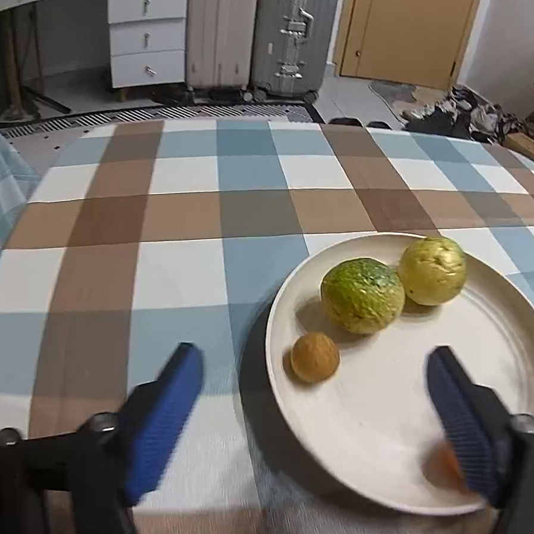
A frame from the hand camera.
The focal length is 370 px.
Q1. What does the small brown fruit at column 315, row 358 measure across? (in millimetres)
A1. approx. 27 mm

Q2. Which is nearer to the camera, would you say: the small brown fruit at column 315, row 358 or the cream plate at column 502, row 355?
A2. the small brown fruit

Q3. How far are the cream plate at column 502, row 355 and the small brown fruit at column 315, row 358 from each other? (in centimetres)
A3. approx. 14.3 cm

